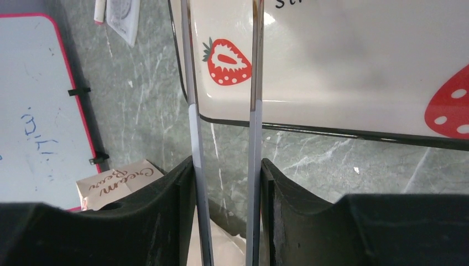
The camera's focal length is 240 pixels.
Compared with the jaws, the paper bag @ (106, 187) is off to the left.
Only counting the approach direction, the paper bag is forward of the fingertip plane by 7.9 centimeters.
